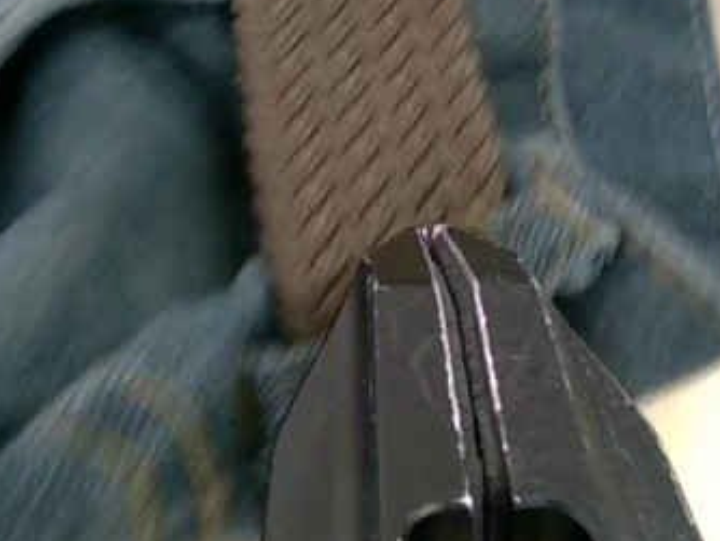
range to the spot at pixel column 119, row 126 (cm) = 10
distance from camera to the spot at pixel column 89, row 261 (cm) = 9
the spot at pixel column 624, row 246 observed depth (cm) = 10
the spot at pixel column 712, row 268 camera depth (cm) = 10
the spot at pixel column 296, row 46/the spot at pixel column 647, row 59 closer to camera = spot at pixel column 296, row 46
viewer distance to the spot at pixel column 587, row 246 (cm) = 10
